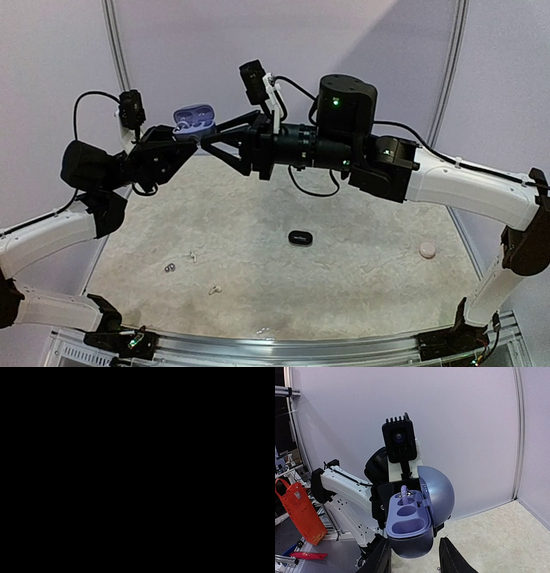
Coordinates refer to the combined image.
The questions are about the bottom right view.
**Question:** Determine the distance from the empty well located at (404, 527) to the surface at (444, 530).
a. 886mm
b. 613mm
**Answer:** b

**Question:** Quick one: depth of the empty well located at (404, 527)?
a. 168mm
b. 367mm
c. 77mm
**Answer:** c

**Question:** The surface at (480, 445) and the surface at (503, 497): which of them is farther from the lens?
a. the surface at (480, 445)
b. the surface at (503, 497)
**Answer:** b

**Question:** How far is the surface at (307, 407) from me, looking through this camera?
a. 460mm
b. 734mm
**Answer:** a

**Question:** is the surface at (336, 432) nearer to camera compared to the surface at (382, 477)
a. No
b. Yes
**Answer:** a

**Question:** How far into the scene is the surface at (444, 530), counting from the camera?
a. 619mm
b. 334mm
c. 180mm
**Answer:** a

